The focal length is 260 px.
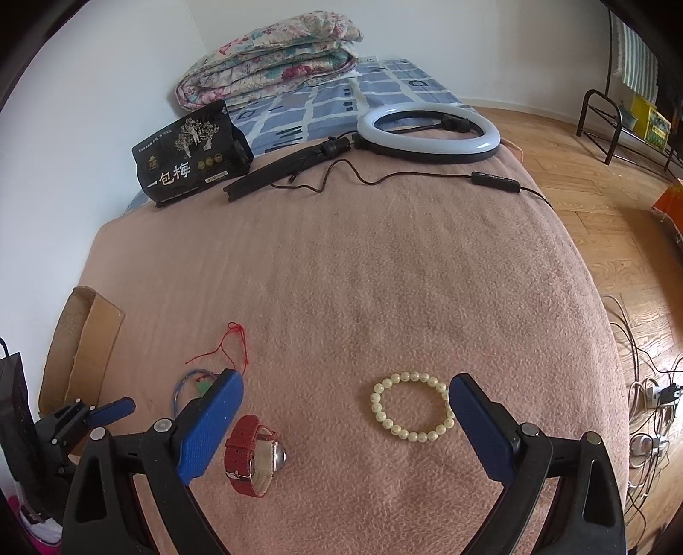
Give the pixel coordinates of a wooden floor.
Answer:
[598, 179]

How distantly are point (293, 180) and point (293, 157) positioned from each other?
40 mm

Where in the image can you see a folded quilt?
[273,60]

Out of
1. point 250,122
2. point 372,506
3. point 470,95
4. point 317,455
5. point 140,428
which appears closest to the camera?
point 372,506

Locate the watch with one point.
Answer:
(252, 457)

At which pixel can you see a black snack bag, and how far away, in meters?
(188,162), 0.379 meters

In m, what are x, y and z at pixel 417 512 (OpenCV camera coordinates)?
(0.054, 0.159, 0.138)

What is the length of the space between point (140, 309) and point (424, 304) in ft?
1.240

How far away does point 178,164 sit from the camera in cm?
37.7

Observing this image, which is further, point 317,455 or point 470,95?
point 470,95

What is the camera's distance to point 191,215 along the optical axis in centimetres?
38.8

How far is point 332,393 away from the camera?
200 mm

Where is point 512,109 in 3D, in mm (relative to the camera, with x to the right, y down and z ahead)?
(1064, -1183, 1075)

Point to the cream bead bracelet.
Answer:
(410,412)

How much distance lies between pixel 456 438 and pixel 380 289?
14.6 centimetres

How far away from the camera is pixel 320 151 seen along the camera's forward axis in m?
0.366

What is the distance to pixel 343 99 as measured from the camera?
23.33 inches

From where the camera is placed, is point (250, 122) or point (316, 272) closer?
point (316, 272)

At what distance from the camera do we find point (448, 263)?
0.785ft

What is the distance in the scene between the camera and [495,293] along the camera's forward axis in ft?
0.699

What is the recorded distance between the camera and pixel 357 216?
0.297m

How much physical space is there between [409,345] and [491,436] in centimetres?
14.1
